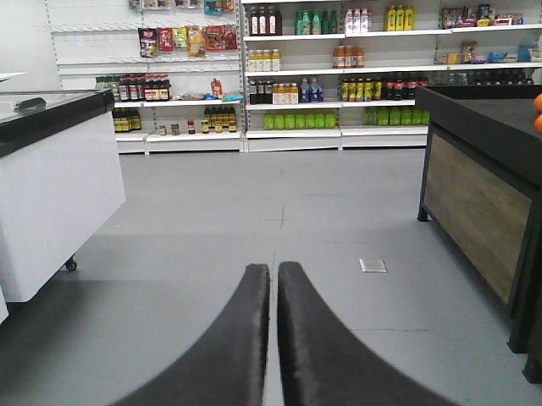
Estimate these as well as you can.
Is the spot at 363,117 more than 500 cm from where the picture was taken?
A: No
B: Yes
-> A
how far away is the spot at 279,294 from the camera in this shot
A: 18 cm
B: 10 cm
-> B
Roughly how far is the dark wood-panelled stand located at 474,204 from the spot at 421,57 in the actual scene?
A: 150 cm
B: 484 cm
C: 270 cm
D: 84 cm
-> C
